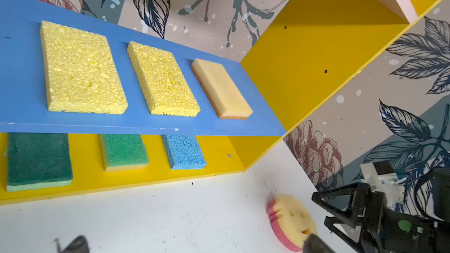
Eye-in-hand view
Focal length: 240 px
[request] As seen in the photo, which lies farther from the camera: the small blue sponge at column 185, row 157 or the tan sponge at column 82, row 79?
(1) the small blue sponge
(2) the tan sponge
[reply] (1) the small blue sponge
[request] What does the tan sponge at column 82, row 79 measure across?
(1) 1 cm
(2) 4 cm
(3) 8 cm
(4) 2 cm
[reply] (3) 8 cm
